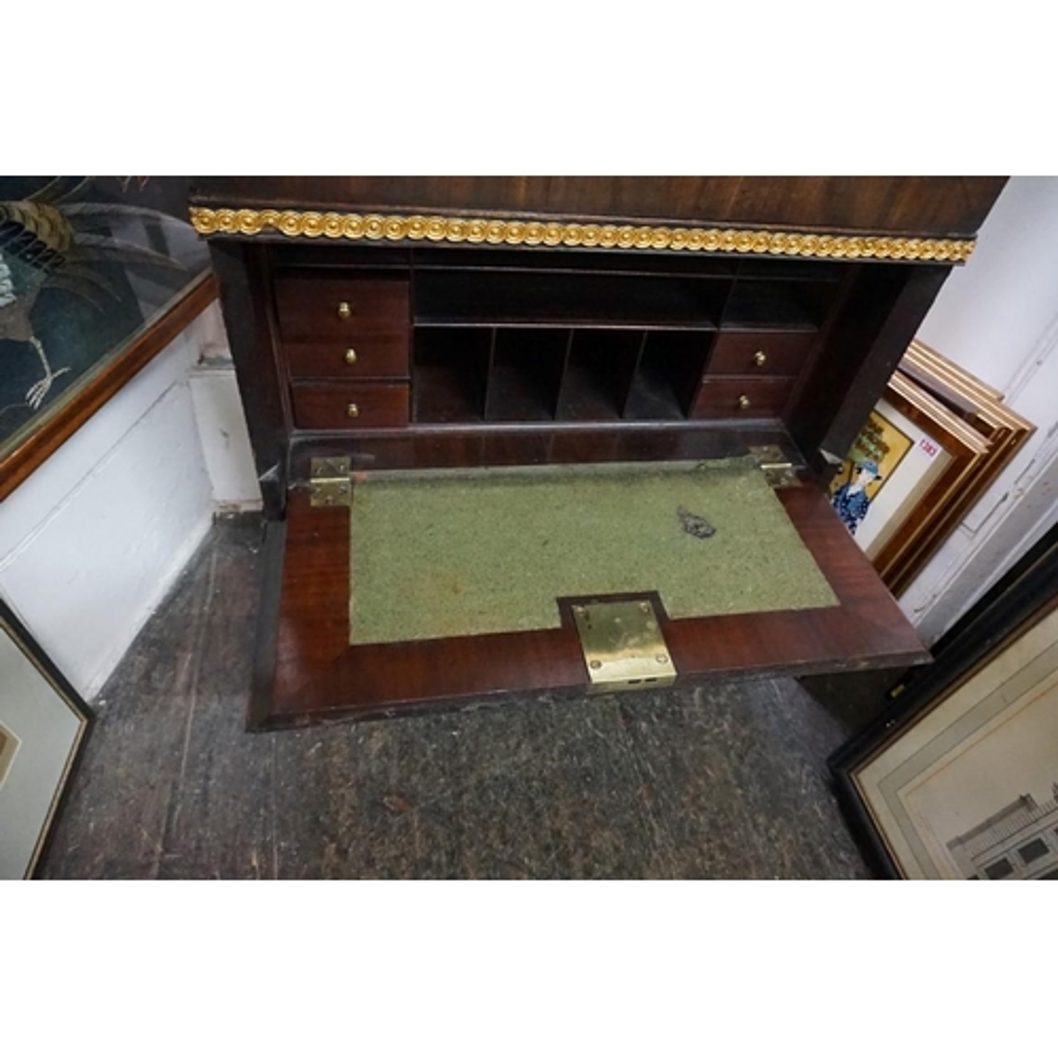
Input: Report the longest visible dimension of the gilt carved molding.
Output: 0.668 meters.
Input: Quick one: depth of the stack of framed pictures @ (923, 462)?
Output: 1.079 meters.
Input: Find the distance between the gilt carved molding and the camera.
Output: 0.663 meters.
